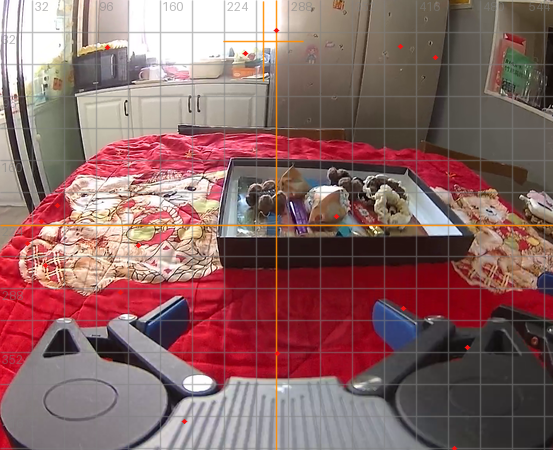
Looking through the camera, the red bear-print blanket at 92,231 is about 33.2 cm away.
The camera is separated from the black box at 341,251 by 30.3 cm.
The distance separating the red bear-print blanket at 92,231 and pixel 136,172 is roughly 18.8 cm.
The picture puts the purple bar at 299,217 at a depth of 36.1 cm.
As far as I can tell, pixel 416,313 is 26.2 cm from the camera.
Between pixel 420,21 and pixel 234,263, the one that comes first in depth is pixel 234,263.
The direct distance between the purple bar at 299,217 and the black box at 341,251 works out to 8.0 cm.
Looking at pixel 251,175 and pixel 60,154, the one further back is pixel 60,154.
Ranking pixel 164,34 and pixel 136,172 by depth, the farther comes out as pixel 164,34.
